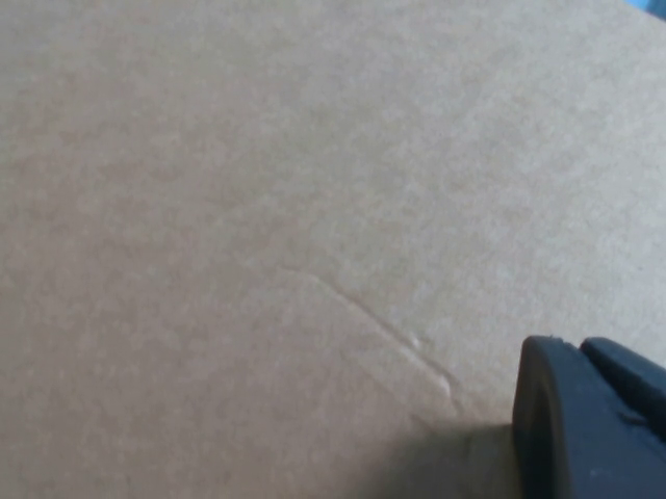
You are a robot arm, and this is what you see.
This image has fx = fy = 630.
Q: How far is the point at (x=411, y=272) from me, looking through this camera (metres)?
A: About 0.144 m.
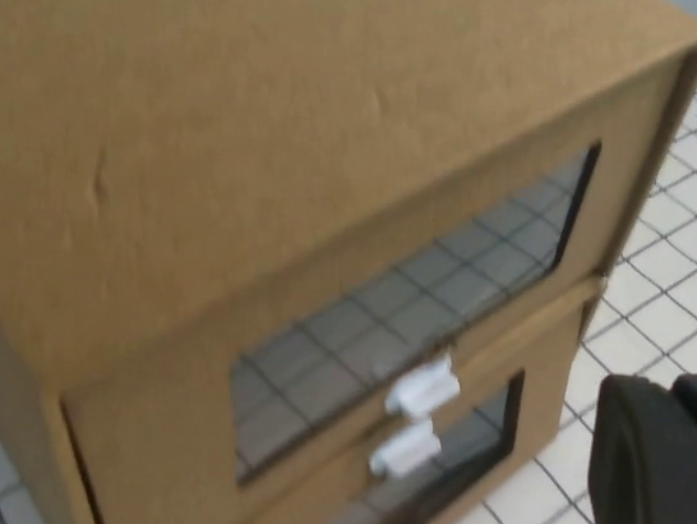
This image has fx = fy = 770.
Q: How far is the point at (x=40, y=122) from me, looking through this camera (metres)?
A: About 0.228 m.
